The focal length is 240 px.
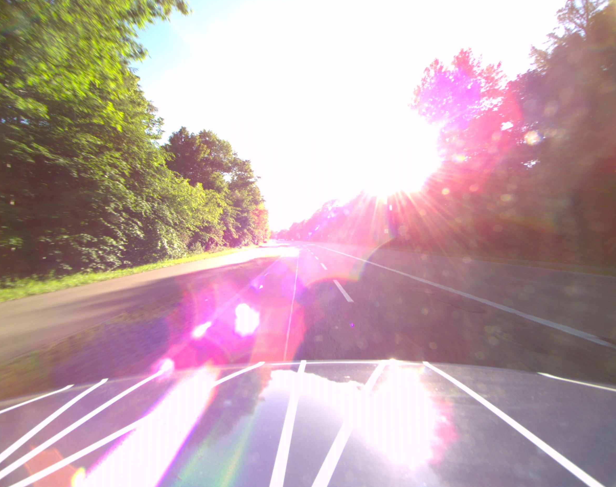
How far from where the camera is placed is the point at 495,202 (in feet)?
62.6

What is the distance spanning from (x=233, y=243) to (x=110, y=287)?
89.6 feet

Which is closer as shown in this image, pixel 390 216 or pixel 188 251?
pixel 188 251

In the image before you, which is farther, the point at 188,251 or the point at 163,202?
the point at 188,251

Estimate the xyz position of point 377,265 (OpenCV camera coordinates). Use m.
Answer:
(3.91, 1.24, 13.52)

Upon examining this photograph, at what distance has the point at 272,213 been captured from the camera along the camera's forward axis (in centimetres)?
4488

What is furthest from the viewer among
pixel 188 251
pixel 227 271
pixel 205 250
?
pixel 205 250

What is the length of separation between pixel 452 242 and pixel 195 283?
78.3 feet

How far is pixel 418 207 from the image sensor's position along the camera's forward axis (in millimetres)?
24428

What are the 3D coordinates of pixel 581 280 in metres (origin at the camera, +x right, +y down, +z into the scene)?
(9.11, 1.25, 8.13)

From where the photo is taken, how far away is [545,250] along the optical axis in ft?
54.4

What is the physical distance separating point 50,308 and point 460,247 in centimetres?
2825

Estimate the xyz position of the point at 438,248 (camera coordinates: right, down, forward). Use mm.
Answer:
(14853, 587, 27454)

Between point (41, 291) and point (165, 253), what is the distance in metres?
7.02

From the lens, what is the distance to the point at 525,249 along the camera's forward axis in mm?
18004

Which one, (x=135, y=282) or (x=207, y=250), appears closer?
(x=135, y=282)

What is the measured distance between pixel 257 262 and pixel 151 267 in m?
6.30

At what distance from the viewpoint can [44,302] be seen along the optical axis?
6.33 metres

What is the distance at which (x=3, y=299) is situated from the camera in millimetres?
6320

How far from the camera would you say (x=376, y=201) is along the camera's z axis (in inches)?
1851

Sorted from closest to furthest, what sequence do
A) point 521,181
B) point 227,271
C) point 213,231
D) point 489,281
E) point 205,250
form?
point 489,281 → point 227,271 → point 521,181 → point 205,250 → point 213,231

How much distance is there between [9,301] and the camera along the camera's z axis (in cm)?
622

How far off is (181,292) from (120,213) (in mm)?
5541
